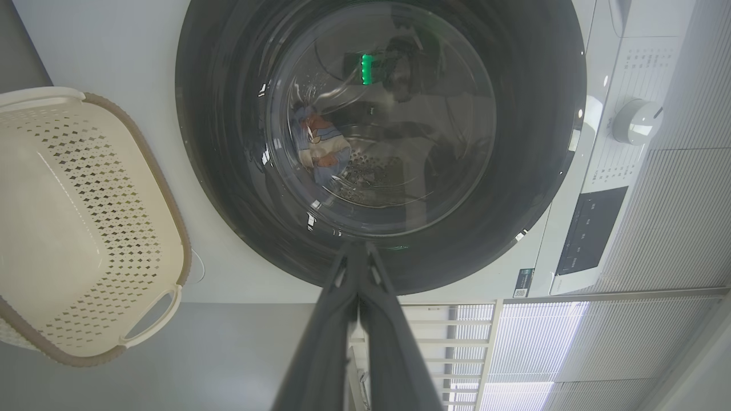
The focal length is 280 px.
Input: I need to know which is nearer the camera, point [506, 24] or point [192, 124].
Output: point [506, 24]
Input: I'd like the distance from the camera to point [466, 65]. [millimeters] A rough figure will do.
Output: 323 millimeters
Input: Which is more close to camera, point [460, 158] or point [221, 72]?
Output: point [221, 72]
